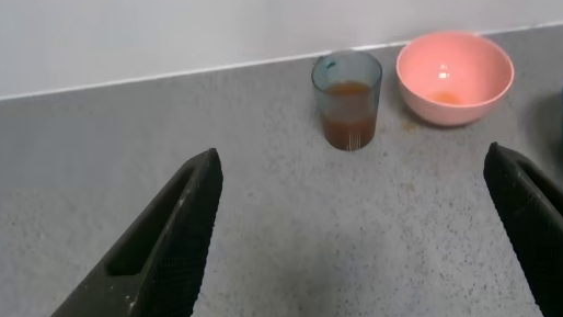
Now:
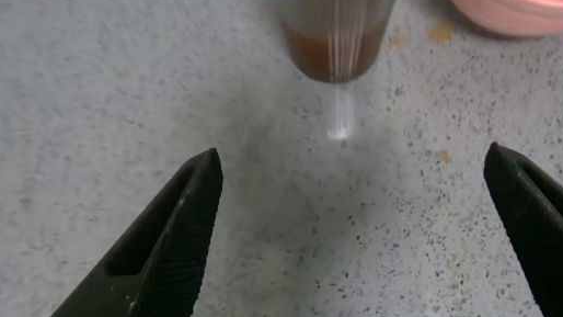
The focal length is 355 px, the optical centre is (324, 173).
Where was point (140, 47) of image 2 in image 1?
[243, 133]
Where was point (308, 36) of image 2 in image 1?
[335, 121]
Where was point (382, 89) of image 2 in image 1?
[376, 153]
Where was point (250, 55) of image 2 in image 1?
[303, 137]
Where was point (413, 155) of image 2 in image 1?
[393, 186]
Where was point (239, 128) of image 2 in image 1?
[295, 173]
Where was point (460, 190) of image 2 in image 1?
[420, 204]
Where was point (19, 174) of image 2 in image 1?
hidden
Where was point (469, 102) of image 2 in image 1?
[425, 160]
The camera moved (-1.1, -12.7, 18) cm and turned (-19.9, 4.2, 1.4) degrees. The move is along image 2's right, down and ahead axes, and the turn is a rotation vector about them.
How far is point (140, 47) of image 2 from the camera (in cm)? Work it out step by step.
Match in image 1: (243, 133)
Lens distortion: small
With the camera's turn undone = (243, 133) rotated by (19.9, -4.2, -1.4) degrees = (202, -2)
Disparity in x = 202 - 140 = 62 px
Pixels from centre = 202 - 324 = -122 px
Depth = (focal length * move right - pixels from centre * move ahead) / disparity = (355 * (-1.1) - (-122) * 18) / 62 = (-390.5 - (-2196)) / 62 = 1805.5 / 62 = 29.1 cm
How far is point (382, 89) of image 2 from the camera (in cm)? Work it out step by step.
Match in image 1: (376, 153)
Lens distortion: small
With the camera's turn undone = (376, 153) rotated by (19.9, -4.2, -1.4) degrees = (351, 21)
Disparity in y = 21 - 89 = -68 px
Pixels from centre = 21 - 173 = -152 px
Depth = (focal length * move down - pixels from centre * move ahead) / disparity = (355 * (-12.7) - (-152) * 18) / (-68) = (-4508.5 - (-2736)) / (-68) = -1772.5 / (-68) = 26.1 cm
